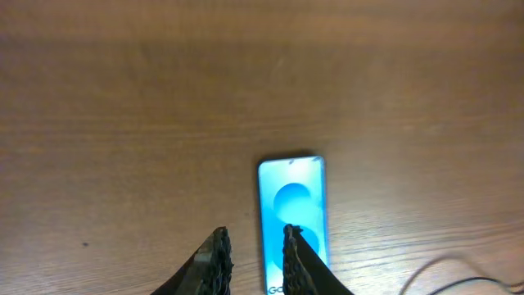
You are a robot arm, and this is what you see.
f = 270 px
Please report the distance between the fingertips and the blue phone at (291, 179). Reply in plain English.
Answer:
Straight-line range from the fingertips to the blue phone at (291, 179): 19.3 cm.
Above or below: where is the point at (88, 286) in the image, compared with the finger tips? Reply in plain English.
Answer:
In the image, the point at (88, 286) is below the finger tips.
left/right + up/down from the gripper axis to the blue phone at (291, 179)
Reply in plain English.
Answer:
In the gripper's own frame, pointing the fingers straight at the blue phone at (291, 179) calls for a shift of 3.2 cm right and 8.4 cm down.
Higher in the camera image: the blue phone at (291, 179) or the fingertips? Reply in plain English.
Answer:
In the camera image, the blue phone at (291, 179) appears higher than the fingertips.
